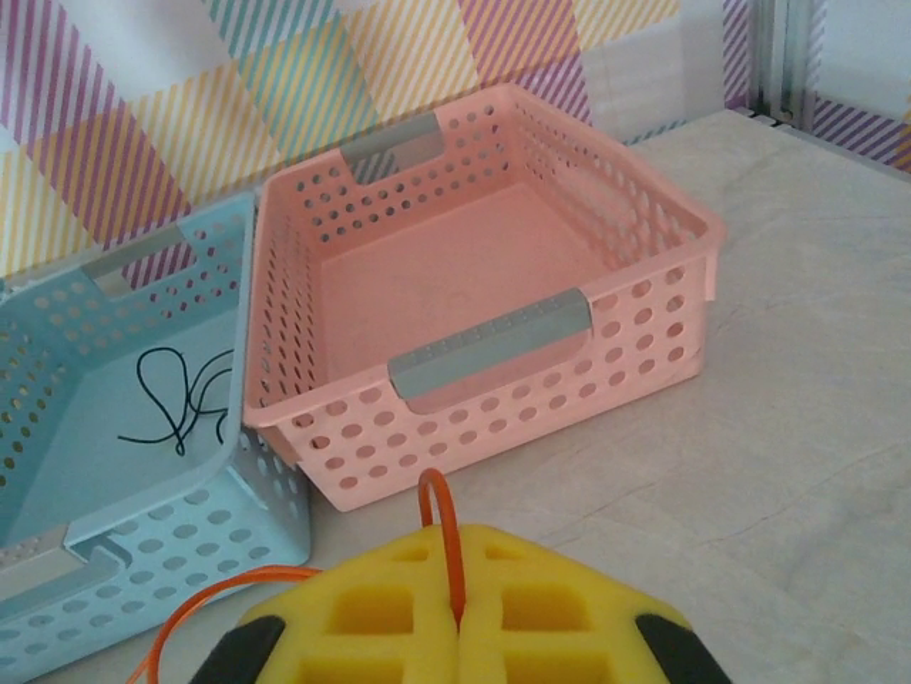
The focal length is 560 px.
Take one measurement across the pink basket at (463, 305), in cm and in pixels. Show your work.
Physical size ≈ 20.8 cm
Edges: (247, 366), (684, 195)
Size in the image = sqrt((684 - 247)^2 + (366 - 195)^2) = 469 px
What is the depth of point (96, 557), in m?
0.207
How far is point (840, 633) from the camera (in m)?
0.177
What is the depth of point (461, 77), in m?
0.455
